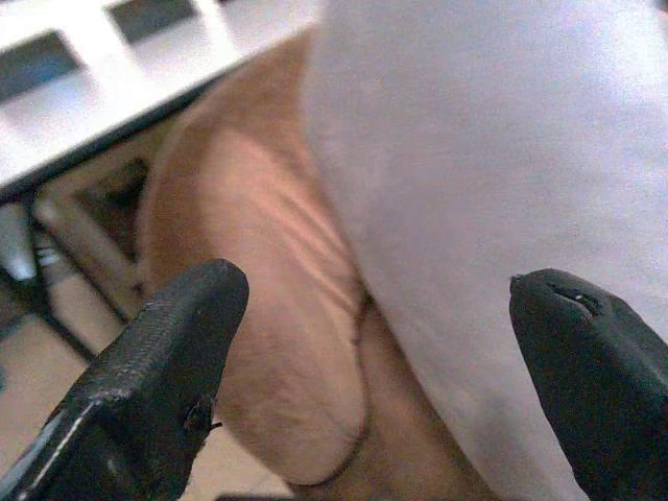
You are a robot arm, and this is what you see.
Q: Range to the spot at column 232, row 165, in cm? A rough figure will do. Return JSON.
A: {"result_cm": 53}
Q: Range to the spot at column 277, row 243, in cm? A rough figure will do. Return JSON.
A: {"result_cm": 51}
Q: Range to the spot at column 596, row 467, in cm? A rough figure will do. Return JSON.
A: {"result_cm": 7}
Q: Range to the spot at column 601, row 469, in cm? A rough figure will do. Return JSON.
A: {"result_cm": 7}
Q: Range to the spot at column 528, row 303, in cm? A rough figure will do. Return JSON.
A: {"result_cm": 9}
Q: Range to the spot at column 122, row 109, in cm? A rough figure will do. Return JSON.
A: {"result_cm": 67}
